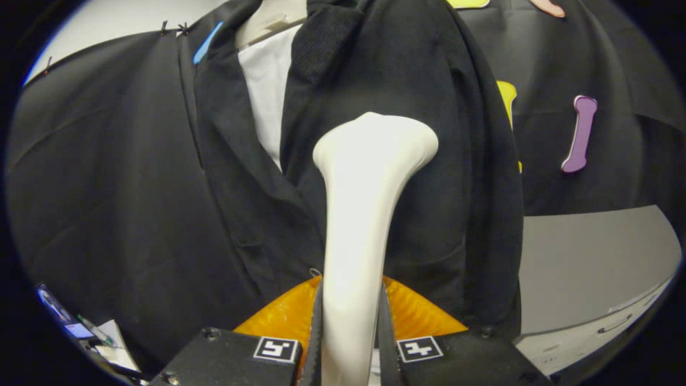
Q: For the white shirt at (x=265, y=86) and the black jacket at (x=405, y=65), whose distance to the camera is larger? Answer in JSON.
A: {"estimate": "white shirt"}
Q: Check which of the steamer at (x=362, y=239) and the spot at (x=228, y=48) is farther from the camera. Answer in JSON.
A: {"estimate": "spot at (x=228, y=48)"}
Q: whats closer to the camera the spot at (x=217, y=38) or the spot at (x=309, y=38)
Answer in JSON.
A: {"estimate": "spot at (x=309, y=38)"}
